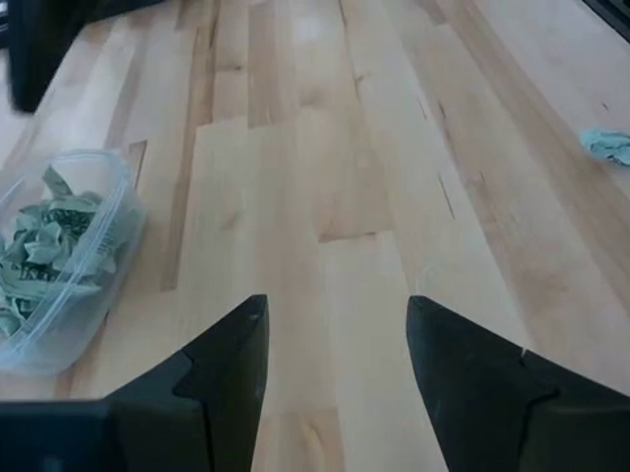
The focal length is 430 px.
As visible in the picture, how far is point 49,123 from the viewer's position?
15.76 inches

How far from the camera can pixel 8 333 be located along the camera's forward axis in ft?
0.722

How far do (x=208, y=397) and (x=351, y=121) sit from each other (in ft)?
0.898

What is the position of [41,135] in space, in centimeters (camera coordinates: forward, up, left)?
(39.2, 9.5, 26.0)

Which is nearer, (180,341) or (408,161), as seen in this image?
(180,341)

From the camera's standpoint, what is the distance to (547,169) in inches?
9.74

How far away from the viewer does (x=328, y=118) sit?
12.43 inches

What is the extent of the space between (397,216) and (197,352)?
19.2 centimetres

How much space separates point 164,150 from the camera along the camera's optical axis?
337 mm

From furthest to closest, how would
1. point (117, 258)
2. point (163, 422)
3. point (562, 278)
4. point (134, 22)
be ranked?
point (134, 22)
point (117, 258)
point (562, 278)
point (163, 422)

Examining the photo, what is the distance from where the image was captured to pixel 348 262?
23.8 centimetres

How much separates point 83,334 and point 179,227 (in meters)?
0.088

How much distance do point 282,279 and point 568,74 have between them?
238 millimetres

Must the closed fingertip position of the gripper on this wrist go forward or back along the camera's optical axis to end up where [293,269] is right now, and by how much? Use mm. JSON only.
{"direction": "forward", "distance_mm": 133}

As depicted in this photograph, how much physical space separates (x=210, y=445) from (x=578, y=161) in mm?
259

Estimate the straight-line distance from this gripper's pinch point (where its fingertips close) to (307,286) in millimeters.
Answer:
125

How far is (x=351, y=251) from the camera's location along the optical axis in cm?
24.2

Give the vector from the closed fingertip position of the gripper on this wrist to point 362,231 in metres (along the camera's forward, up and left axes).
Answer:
(0.139, 0.023, -0.021)

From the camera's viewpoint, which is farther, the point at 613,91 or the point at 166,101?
the point at 166,101

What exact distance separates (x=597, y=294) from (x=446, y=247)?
0.233 feet

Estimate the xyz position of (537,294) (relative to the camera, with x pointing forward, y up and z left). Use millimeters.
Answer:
(205, -28, -106)

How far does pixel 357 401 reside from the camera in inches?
7.57

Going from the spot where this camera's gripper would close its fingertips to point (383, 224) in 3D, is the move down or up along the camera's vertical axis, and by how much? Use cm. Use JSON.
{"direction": "up", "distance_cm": 2.7}

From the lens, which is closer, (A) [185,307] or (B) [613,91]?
(A) [185,307]

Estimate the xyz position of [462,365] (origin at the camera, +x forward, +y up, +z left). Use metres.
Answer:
(0.078, -0.024, -0.027)

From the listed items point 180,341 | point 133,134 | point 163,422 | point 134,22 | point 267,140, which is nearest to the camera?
point 163,422

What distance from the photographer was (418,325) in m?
0.098
